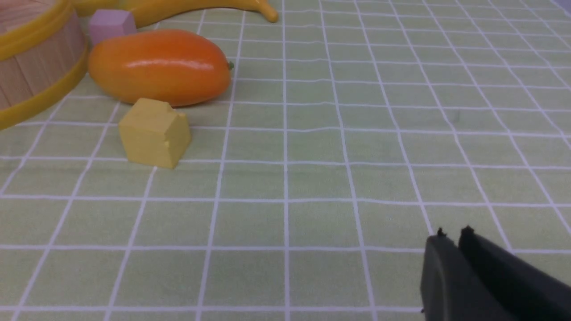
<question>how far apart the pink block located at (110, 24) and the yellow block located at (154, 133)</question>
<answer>0.171 m</answer>
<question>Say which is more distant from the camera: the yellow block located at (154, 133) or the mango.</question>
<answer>the mango</answer>
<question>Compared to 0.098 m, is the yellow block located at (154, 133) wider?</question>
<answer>no</answer>
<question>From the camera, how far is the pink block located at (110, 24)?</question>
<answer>0.388 m</answer>
